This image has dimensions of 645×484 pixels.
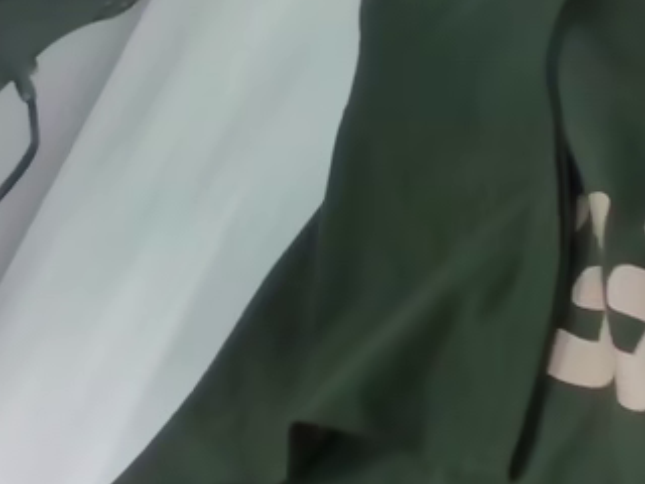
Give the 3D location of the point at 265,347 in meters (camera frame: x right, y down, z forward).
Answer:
(-0.021, 0.039, 0.449)

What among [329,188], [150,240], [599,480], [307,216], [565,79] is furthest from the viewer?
[150,240]

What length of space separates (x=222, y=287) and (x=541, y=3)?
0.704ft

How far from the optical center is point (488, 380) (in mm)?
349

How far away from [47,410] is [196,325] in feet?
0.461

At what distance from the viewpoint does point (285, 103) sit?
0.590 metres

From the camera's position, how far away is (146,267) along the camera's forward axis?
63.6cm

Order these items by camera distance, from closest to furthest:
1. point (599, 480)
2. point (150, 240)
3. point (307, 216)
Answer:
1. point (599, 480)
2. point (307, 216)
3. point (150, 240)

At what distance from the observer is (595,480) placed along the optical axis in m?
0.306

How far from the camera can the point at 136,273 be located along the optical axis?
2.114 feet

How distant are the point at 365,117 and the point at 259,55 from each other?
21.8cm

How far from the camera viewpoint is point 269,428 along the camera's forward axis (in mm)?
417

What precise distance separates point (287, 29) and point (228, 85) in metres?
0.052

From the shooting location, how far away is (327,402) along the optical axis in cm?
37.2

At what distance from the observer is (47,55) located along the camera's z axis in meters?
0.864

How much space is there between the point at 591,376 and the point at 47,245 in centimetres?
52.4

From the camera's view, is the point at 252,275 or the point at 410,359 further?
the point at 252,275

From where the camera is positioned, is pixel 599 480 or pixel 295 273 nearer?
pixel 599 480

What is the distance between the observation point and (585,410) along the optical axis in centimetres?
32.2

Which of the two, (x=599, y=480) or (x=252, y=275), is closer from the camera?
(x=599, y=480)

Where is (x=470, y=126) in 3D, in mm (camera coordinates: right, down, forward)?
(49, -39, 405)

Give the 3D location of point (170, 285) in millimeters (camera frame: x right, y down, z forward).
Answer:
(-75, 21, 600)

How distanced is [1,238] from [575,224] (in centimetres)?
57.3
